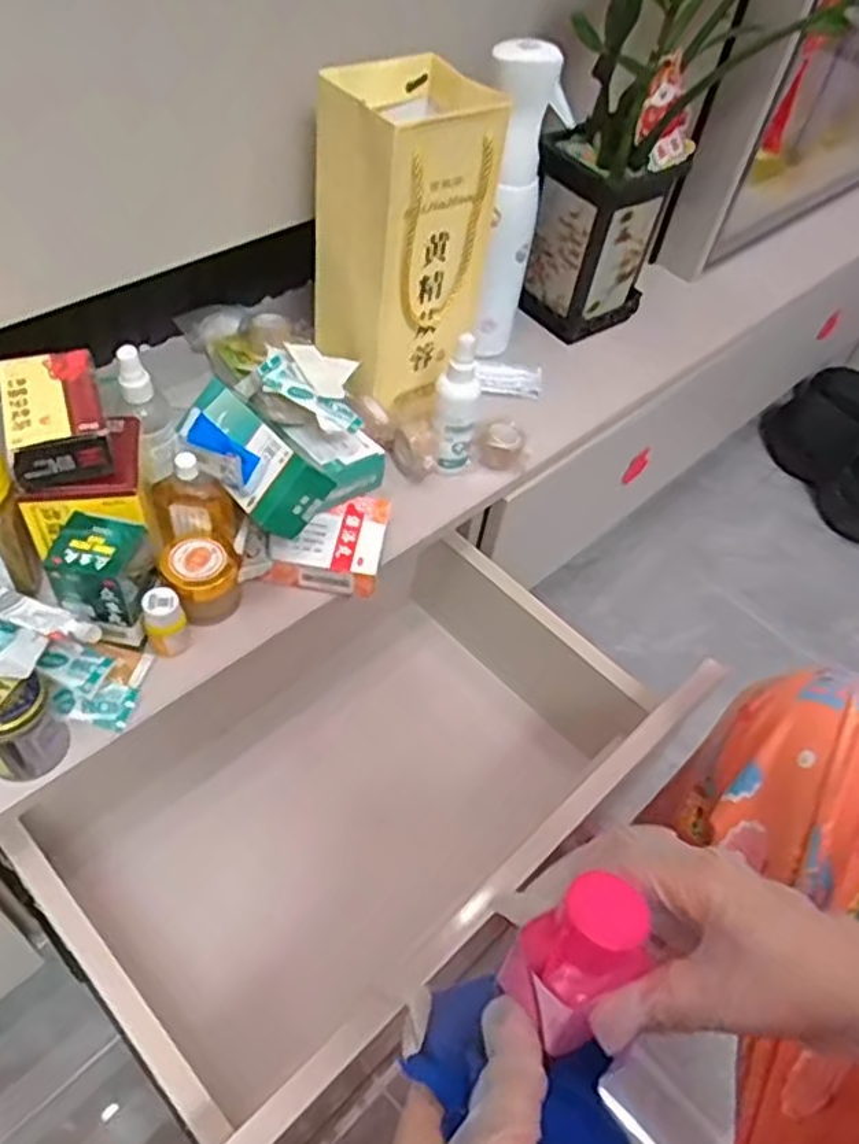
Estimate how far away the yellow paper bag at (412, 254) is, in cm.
67.3
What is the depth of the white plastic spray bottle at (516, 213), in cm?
75.7
